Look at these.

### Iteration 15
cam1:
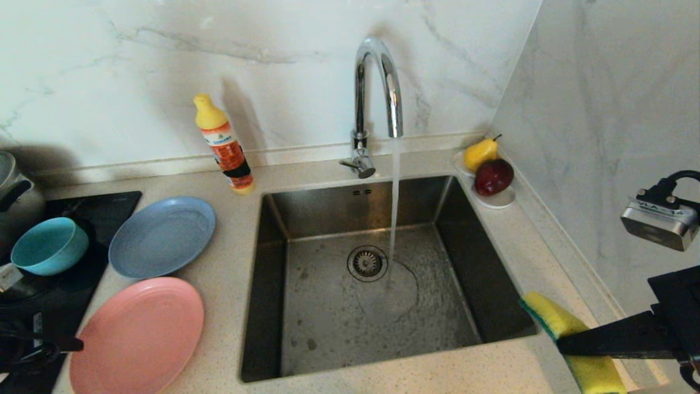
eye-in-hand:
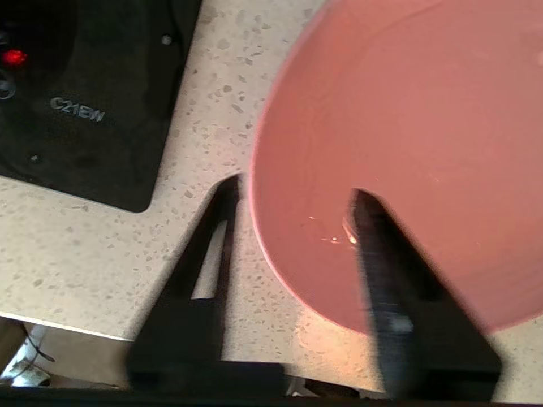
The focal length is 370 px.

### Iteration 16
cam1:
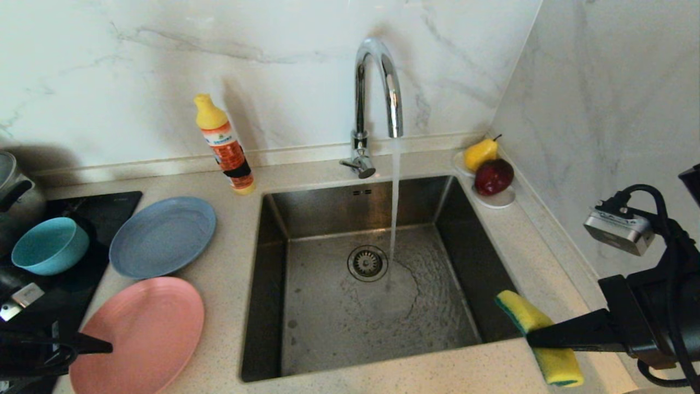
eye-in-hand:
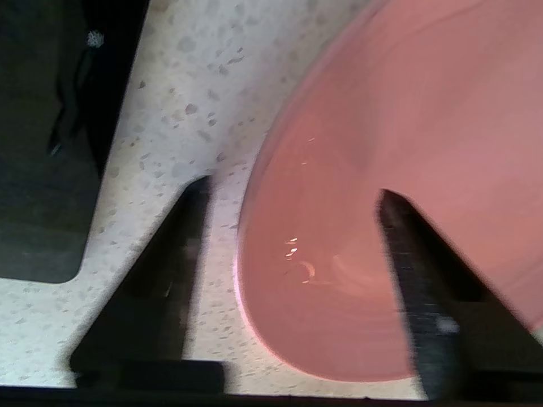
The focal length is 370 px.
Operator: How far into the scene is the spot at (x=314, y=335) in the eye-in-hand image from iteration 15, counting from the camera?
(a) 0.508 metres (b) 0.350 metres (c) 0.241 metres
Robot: (c) 0.241 metres
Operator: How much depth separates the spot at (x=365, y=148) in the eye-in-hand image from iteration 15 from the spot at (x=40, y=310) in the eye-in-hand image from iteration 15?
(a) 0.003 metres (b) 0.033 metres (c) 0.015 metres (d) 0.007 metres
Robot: (b) 0.033 metres
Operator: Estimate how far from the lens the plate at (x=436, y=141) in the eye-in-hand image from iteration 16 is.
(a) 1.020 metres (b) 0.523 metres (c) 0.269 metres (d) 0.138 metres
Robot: (d) 0.138 metres
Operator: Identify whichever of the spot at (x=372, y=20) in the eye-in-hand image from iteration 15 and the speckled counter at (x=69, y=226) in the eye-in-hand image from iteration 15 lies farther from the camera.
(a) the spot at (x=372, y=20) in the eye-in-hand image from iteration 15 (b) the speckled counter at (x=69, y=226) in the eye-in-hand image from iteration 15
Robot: (b) the speckled counter at (x=69, y=226) in the eye-in-hand image from iteration 15
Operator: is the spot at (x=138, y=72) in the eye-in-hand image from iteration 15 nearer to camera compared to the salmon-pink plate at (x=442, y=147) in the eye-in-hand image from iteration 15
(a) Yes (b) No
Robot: (a) Yes
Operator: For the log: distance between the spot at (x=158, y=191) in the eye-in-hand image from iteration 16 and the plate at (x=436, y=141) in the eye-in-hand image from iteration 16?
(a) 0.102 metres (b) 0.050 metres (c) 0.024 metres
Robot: (a) 0.102 metres
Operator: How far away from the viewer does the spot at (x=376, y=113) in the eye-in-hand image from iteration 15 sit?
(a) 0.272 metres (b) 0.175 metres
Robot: (b) 0.175 metres
